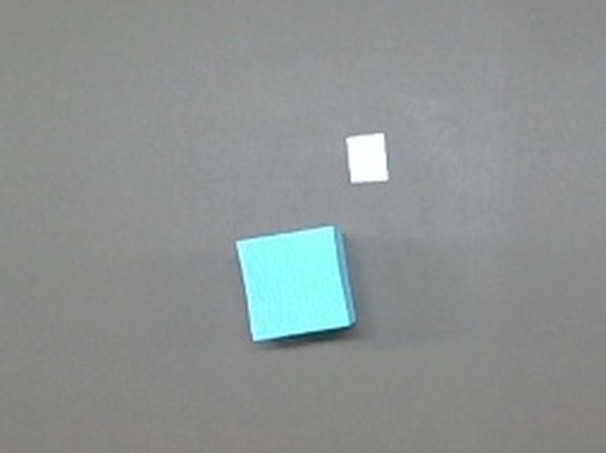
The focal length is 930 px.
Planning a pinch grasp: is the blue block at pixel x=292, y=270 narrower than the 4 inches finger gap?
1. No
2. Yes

2.

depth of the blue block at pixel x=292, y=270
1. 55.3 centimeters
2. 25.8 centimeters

1.

